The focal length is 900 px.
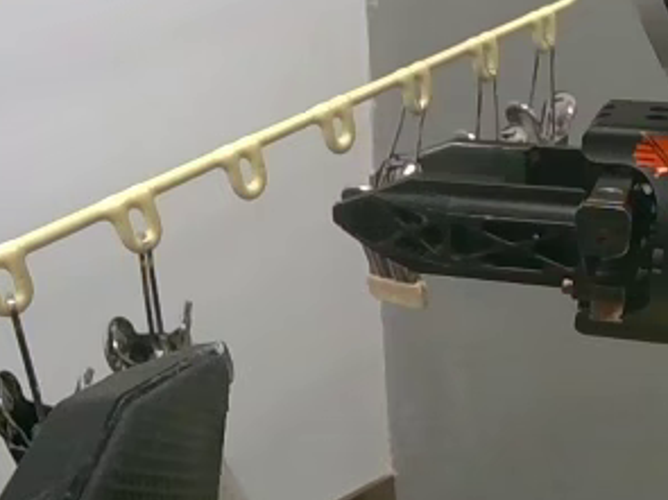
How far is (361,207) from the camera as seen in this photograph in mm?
225

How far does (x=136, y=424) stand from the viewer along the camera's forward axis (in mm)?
82

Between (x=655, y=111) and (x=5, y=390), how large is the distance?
6.68 inches

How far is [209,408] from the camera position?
10.2 centimetres

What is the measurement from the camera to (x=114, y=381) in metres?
0.095

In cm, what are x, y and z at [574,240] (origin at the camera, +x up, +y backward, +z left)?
(0.2, -19.8, -5.4)

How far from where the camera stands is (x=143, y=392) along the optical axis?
0.087 meters

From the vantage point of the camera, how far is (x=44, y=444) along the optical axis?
80 millimetres

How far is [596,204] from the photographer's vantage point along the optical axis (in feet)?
0.614

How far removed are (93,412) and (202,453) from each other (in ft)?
0.060

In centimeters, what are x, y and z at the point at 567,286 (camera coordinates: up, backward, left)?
(-0.9, -20.6, -5.5)

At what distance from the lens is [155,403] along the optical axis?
8.6 centimetres

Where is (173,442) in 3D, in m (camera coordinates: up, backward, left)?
(-0.019, -0.089, 0.015)

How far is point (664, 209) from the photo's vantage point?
0.630 feet
